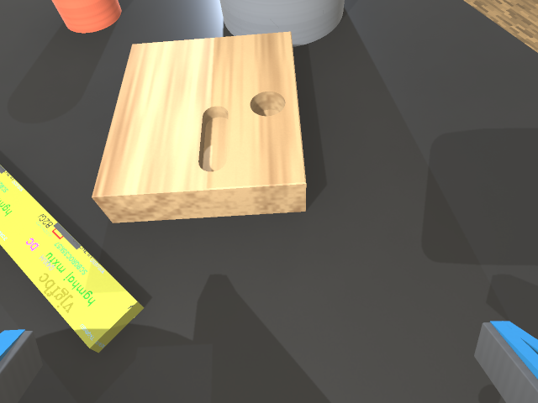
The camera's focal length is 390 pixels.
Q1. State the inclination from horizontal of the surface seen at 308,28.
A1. 89 deg.

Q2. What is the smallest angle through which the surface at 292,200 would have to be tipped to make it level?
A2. 90 deg.

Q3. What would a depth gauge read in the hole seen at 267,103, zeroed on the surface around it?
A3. 1.2 centimetres.

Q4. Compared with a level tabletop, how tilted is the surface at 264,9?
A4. 89 deg.

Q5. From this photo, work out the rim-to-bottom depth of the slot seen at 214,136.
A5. 0.7 centimetres.

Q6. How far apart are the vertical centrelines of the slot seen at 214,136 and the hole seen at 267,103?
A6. 3.1 centimetres.

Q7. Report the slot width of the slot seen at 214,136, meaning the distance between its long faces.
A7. 1.2 centimetres.

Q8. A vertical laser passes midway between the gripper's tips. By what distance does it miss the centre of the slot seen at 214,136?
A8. 10.1 centimetres.

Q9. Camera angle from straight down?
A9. 33 deg.

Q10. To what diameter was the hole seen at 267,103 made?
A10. 1.7 centimetres.

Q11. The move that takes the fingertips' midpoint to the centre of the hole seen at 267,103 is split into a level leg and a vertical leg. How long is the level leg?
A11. 11.8 centimetres.

